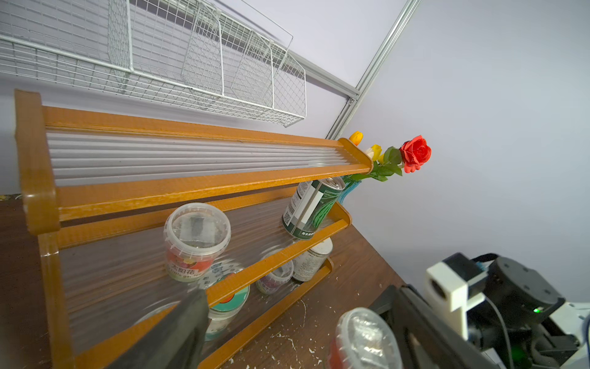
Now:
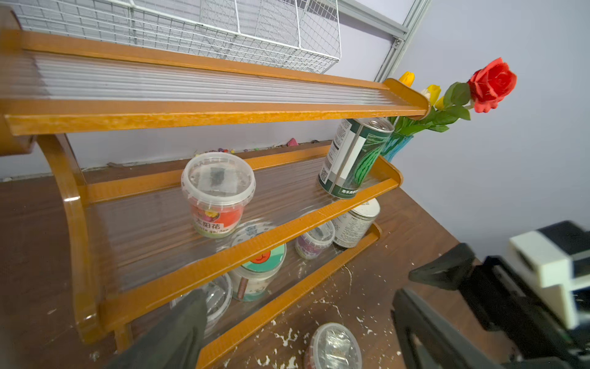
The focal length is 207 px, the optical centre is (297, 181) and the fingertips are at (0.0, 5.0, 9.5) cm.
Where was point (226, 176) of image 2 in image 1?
[205, 226]
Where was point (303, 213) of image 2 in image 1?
[267, 254]
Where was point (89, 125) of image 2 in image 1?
[117, 207]
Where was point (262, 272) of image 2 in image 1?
[227, 311]
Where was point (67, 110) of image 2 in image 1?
[101, 196]
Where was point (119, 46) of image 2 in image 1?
[125, 118]
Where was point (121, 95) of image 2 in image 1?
[133, 172]
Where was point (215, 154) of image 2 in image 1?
[195, 205]
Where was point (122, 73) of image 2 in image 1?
[130, 146]
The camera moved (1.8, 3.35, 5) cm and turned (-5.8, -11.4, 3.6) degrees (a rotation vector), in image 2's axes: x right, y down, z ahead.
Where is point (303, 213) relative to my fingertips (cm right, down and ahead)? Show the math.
Match in image 1: (267, 254)
Lens distortion: small, but non-square pixels can throw off triangulation
Depth ~ 29.5 cm
Right of the camera ~ 0.8 cm
Down from the camera ~ 4.2 cm
From the fingertips = (right, down, depth) - fingertips = (0.8, 4.2, 29.5) - (0.0, 5.0, 9.5) = (0.8, -0.8, 20.0) cm
If I closed now, would that point be between the fingertips? no
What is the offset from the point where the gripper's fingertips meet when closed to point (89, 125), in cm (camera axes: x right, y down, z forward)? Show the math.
Match in image 1: (117, 207)
Lens distortion: small
Corrected for the turn = (117, 207) rotated by (5.8, 11.4, -3.6) degrees = (182, 192)
Parallax in x = 182 - 89 = 93 px
Pixels from centre = 182 - 297 = -115 px
Depth = (focal length * move right - pixels from centre * move ahead) / parallax = (207 * 1.8 - (-115) * 5) / 93 = (372.6 - (-575)) / 93 = 947.6 / 93 = 10.2 cm
Right of the camera ~ -10.3 cm
Down from the camera ~ -2.6 cm
From the fingertips = (right, down, depth) - fingertips = (-10.3, -2.6, 10.2) - (0.0, 5.0, 9.5) = (-10.3, -7.6, 0.7) cm
If I closed now, would that point be between the fingertips? no
